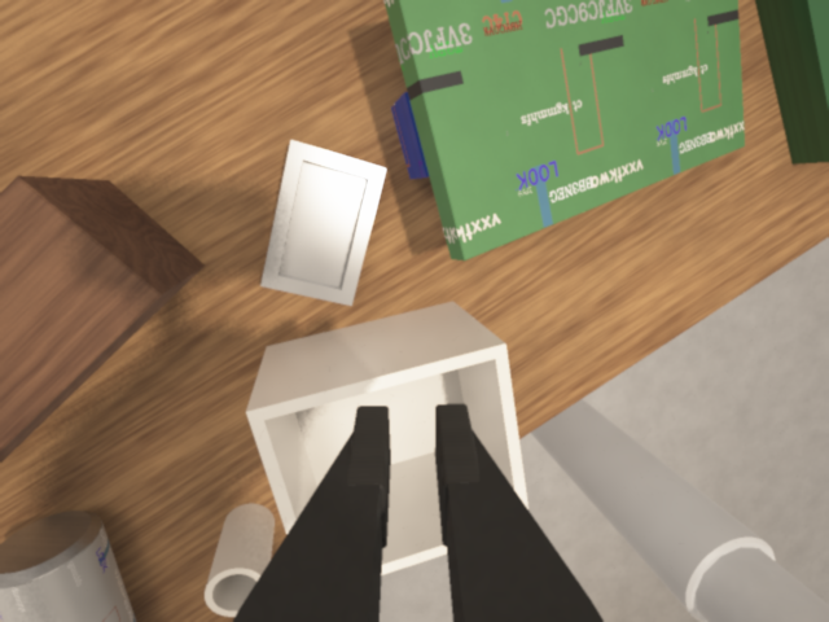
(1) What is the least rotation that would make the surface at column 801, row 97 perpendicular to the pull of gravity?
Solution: 90 deg
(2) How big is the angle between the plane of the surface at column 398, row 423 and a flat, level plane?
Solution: 0 deg
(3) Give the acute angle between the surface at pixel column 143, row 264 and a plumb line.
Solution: 0 deg
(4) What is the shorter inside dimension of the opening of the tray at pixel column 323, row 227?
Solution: 1.4 in
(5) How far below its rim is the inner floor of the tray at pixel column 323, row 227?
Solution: 0.3 in
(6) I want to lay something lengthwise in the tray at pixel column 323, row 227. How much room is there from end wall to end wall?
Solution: 2.5 in
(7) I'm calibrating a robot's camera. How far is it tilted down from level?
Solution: 71 deg
